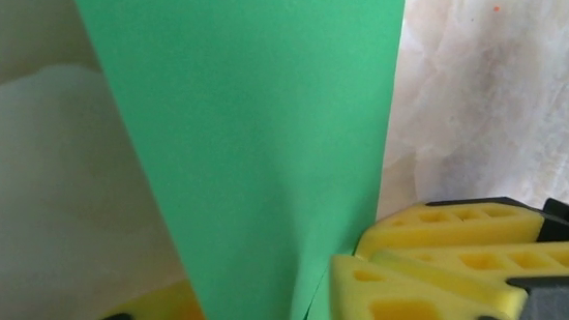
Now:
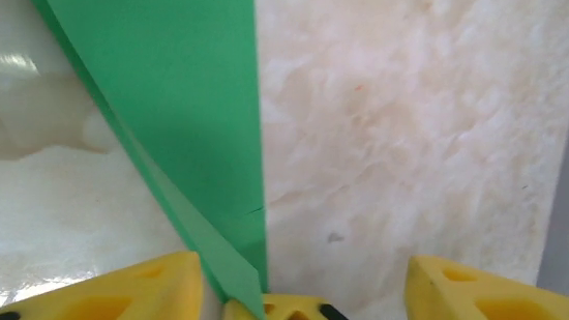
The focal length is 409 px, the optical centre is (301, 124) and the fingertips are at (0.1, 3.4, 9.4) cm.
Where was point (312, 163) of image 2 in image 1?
[436, 110]
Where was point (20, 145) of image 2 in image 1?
out of view
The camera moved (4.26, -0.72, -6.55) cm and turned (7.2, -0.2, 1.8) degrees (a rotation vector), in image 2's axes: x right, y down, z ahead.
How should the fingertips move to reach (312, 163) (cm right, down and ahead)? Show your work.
Match in image 1: (436, 110)
Lens distortion: small
Without the rotation = (436, 110) rotated by (-7.2, 0.2, -1.8) degrees = (438, 157)
Disparity in x = 438 - 312 = 126 px
Pixels from centre = 438 - 301 = 137 px
Depth = (focal length * move right - pixels from centre * move ahead) / disparity = (409 * 4.26 - 137 * (-6.55)) / 126 = (1742.34 - (-897.35)) / 126 = 2639.69 / 126 = 20.9 cm
Right of the camera = (x - centre x) * depth / focal length = (312 - 301) * 20.9 / 409 = 0.6 cm
Down from the camera = (y - centre y) * depth / focal length = (163 - 124) * 20.9 / 409 = 2.0 cm
Offset = (right, down, depth) - fingertips = (0.6, 2.0, 20.9) - (0.1, 3.4, 9.4) = (0.5, -1.4, 11.5) cm
Between the fingers? no
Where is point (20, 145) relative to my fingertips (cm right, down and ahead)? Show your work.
Match in image 1: out of view, so can't triangulate
Depth ≈ 12.2 cm
Right of the camera = (x - centre x) * depth / focal length = (20 - 301) * 12.2 / 409 = -8.4 cm
Down from the camera = (y - centre y) * depth / focal length = (145 - 124) * 12.2 / 409 = 0.6 cm
Offset = (right, down, depth) - fingertips = (-8.4, 0.6, 12.2) - (0.1, 3.4, 9.4) = (-8.5, -2.8, 2.8) cm
Between the fingers? no
